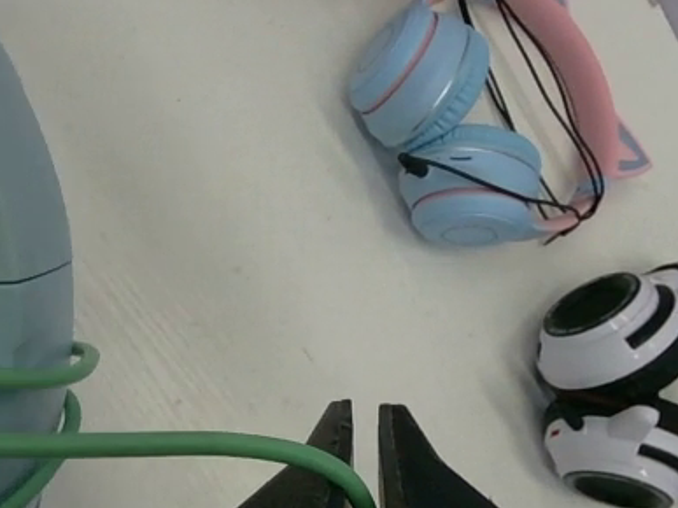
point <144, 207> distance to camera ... 37 cm.
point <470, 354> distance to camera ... 44 cm.
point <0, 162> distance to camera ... 11 cm.
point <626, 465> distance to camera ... 38 cm.
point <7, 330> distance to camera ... 11 cm.
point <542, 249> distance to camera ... 48 cm.
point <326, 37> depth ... 43 cm.
